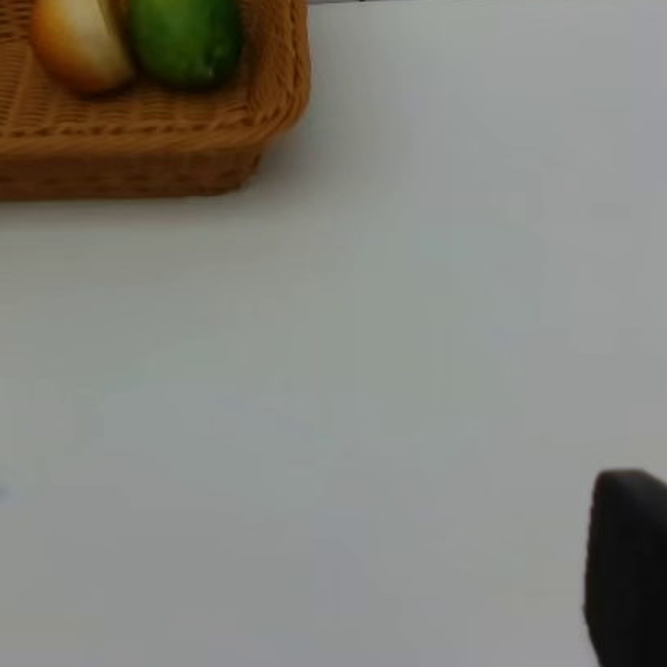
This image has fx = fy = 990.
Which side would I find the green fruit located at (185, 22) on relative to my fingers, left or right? left
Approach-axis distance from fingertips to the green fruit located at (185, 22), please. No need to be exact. 43 cm
